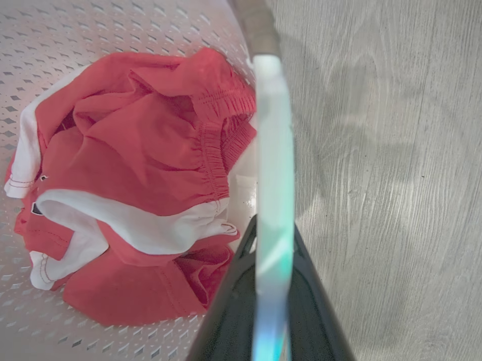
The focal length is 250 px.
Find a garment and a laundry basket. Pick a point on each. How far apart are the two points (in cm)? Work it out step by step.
Garment: pixel (137, 132), depth ≈ 16.1 cm
Laundry basket: pixel (27, 40), depth ≈ 17.0 cm
Difference across the image ≈ 11.3 cm
Depth difference = 17.0 − 16.1 = 0.9 cm
Distance = √(difference across the image² + depth difference²) = √(11.3² + 0.9²) = 11.3 cm
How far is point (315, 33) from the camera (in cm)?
30.0
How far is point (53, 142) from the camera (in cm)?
18.2
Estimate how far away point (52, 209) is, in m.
0.16
